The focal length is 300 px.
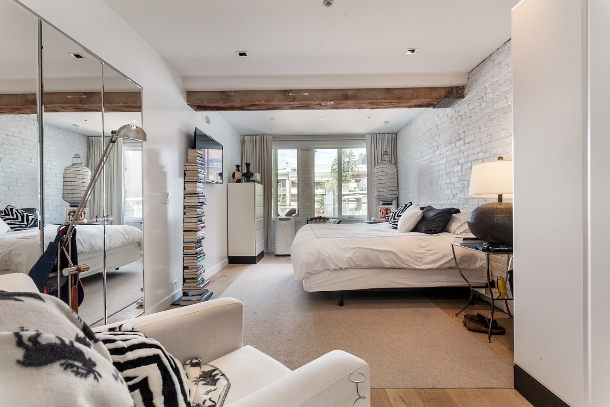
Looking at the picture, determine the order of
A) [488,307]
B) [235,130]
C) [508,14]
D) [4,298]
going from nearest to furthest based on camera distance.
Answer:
[4,298], [508,14], [488,307], [235,130]

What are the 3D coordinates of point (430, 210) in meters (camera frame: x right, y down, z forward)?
(1.49, 0.09, 3.61)

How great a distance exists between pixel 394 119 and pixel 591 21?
4.26 m

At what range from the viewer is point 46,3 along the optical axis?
173 centimetres

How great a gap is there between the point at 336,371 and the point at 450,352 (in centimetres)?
166

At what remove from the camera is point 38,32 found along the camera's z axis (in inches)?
65.5

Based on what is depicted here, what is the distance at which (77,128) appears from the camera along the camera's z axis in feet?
6.28

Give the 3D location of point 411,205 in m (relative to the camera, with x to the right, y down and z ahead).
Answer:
(1.59, 0.03, 4.56)

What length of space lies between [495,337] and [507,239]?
2.55 ft

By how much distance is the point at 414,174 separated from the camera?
5305 millimetres

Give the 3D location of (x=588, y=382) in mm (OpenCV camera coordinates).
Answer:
(1160, 731, 1245)

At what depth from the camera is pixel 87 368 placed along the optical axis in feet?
1.67

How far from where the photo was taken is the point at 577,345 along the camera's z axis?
4.23 feet

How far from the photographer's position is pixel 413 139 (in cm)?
534

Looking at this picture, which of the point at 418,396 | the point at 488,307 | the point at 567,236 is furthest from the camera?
the point at 488,307

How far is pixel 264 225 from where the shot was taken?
6278mm

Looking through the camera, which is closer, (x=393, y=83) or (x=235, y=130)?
(x=393, y=83)

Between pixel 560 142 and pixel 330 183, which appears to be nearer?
pixel 560 142

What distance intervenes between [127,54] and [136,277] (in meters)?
1.83

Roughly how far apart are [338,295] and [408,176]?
3.09 metres

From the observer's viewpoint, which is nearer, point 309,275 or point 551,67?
point 551,67

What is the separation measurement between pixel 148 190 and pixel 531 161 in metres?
2.82

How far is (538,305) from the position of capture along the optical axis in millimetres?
1515
